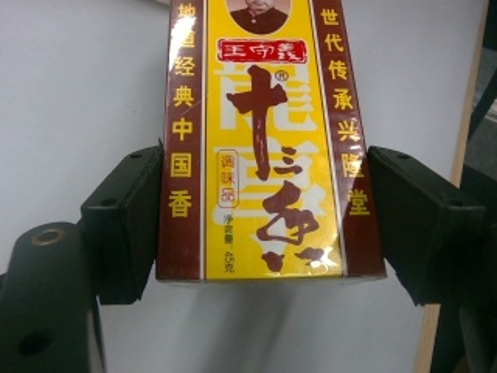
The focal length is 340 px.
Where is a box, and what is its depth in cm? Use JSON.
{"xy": [267, 213], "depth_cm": 8.1}
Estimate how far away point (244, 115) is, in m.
0.09
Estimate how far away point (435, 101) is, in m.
0.19
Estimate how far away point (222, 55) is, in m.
0.10
